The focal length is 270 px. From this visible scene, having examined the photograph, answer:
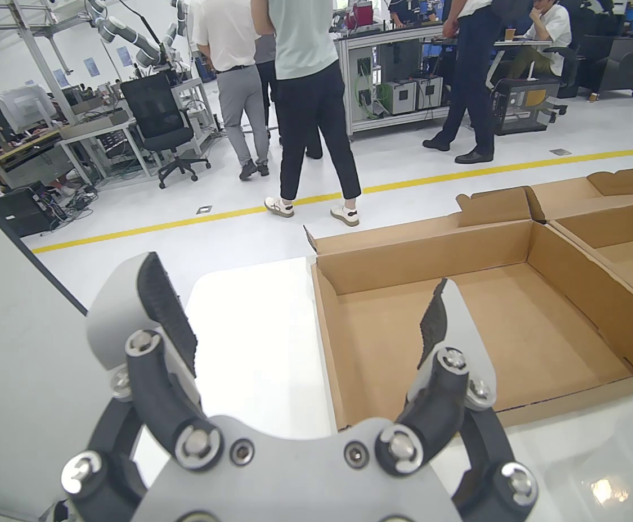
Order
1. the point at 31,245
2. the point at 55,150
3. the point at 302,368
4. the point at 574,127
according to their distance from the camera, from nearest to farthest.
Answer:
1. the point at 302,368
2. the point at 31,245
3. the point at 574,127
4. the point at 55,150

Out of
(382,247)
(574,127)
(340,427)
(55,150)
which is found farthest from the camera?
(55,150)

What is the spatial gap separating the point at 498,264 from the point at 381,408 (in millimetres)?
280

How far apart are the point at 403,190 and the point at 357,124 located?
4.137 ft

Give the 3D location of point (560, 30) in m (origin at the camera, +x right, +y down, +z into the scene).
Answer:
(2.161, -2.036, 2.236)

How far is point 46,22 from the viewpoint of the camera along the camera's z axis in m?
2.762

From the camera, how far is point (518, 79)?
2.539 meters

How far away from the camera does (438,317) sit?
4.05 inches

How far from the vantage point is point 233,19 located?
1738 mm

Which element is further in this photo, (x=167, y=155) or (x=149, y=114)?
(x=167, y=155)

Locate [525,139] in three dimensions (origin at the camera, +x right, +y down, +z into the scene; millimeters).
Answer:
(1914, -1114, 2484)

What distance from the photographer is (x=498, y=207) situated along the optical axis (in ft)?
1.494

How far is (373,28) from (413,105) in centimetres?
81.8

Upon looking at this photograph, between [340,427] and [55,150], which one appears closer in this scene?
[340,427]

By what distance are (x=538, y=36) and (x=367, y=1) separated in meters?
1.597

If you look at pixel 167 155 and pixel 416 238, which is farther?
pixel 167 155

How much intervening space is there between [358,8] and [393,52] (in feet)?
2.052

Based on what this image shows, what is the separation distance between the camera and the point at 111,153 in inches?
139.25

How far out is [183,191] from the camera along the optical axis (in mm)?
2643

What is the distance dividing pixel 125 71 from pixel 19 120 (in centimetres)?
201.2

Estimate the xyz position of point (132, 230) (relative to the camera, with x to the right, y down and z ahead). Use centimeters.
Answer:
(-157.6, -26.1, 217.1)

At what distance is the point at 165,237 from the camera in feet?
6.611

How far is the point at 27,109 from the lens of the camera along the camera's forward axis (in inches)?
102.58
